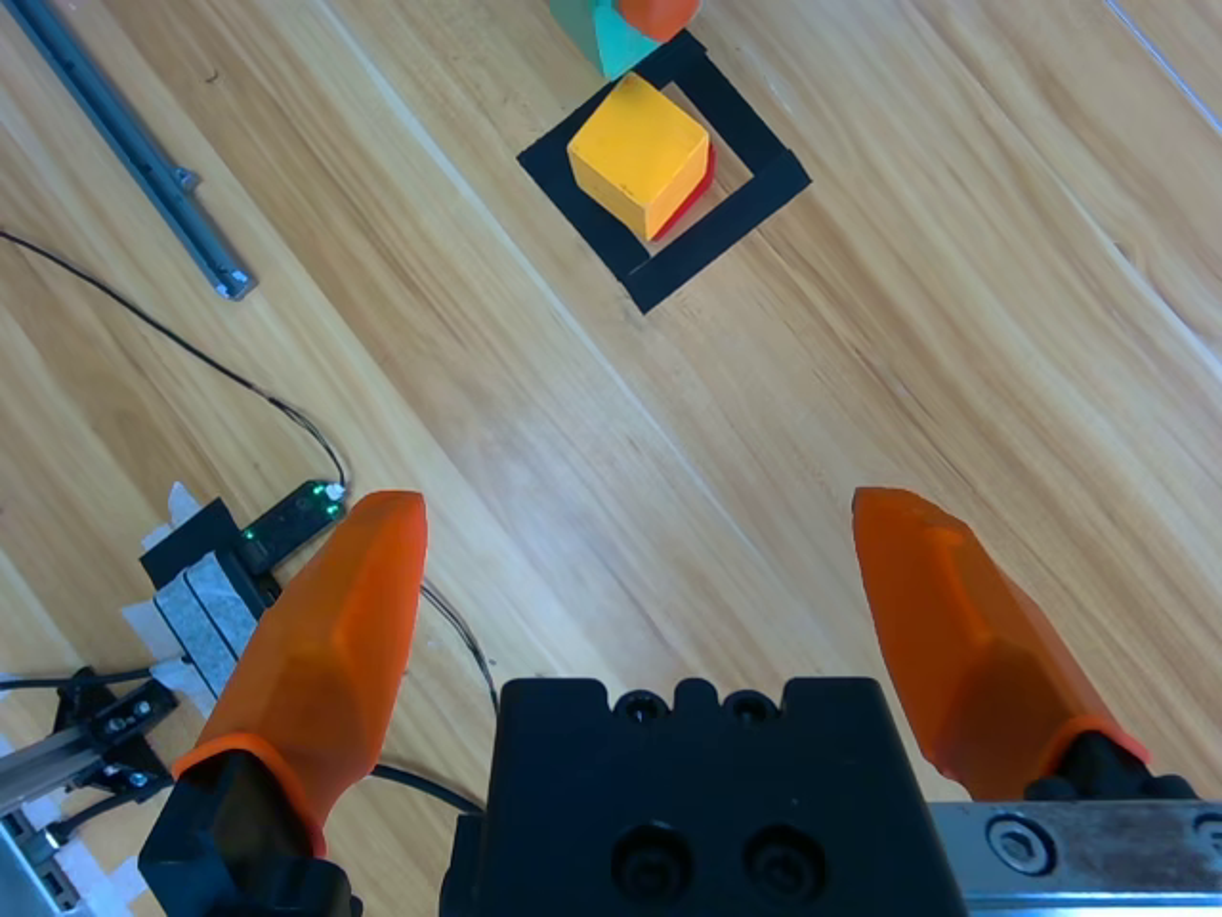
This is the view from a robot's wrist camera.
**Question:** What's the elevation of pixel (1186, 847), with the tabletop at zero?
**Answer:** 0.286m

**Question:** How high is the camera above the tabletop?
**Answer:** 0.365m

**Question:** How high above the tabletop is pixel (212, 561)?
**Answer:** 0.020m

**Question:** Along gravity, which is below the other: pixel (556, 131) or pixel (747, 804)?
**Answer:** pixel (556, 131)

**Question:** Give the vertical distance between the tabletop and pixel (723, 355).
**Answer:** 0.000m

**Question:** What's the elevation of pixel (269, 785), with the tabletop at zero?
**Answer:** 0.288m

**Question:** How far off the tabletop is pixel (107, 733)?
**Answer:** 0.022m

